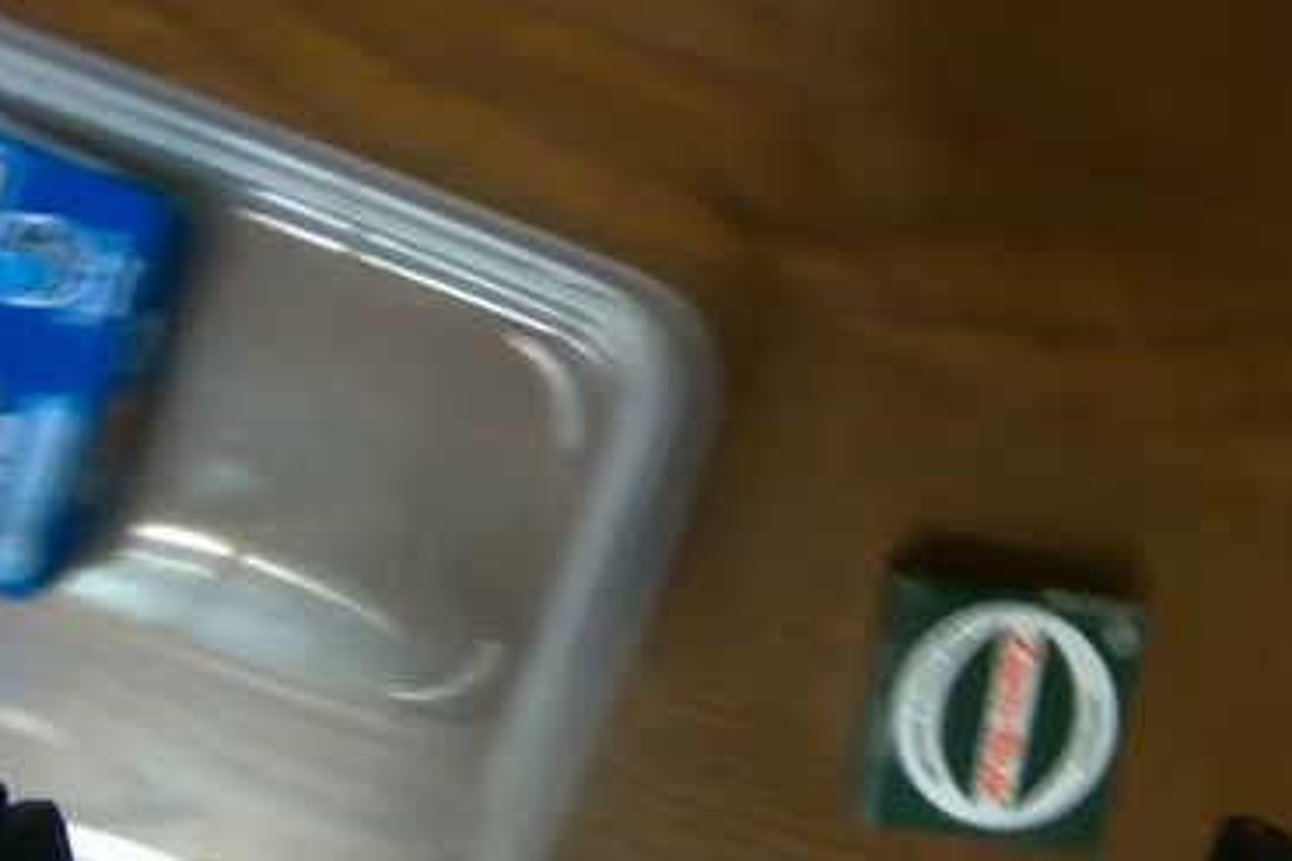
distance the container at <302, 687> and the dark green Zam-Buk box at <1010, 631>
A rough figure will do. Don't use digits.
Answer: seven inches
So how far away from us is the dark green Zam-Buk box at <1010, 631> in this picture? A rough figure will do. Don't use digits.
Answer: eleven inches
